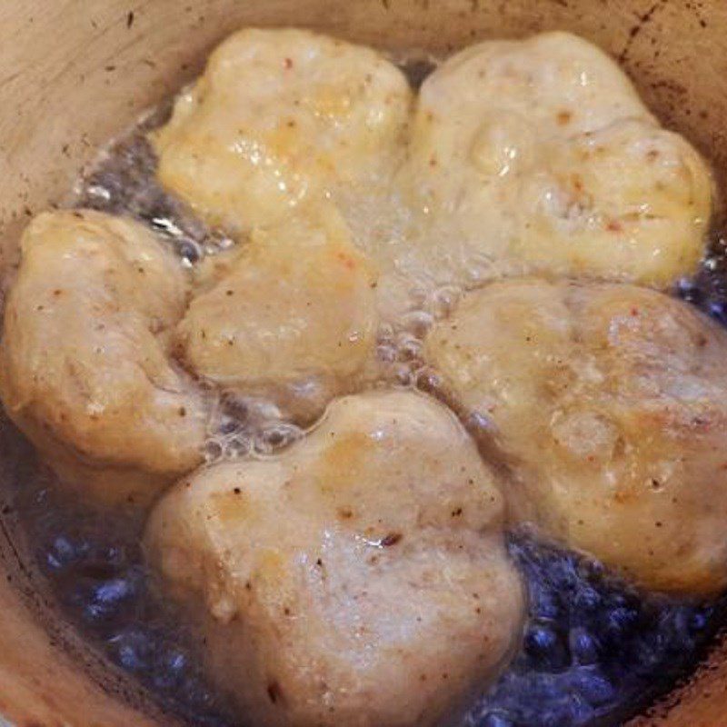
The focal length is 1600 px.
I'm curious how wide the shrimp and fish cake at (548,172) is.
Answer: 2.8 in
What depth would a depth sensor at the camera report for the shrimp and fish cake at (548,172)?
Answer: 14.2 in
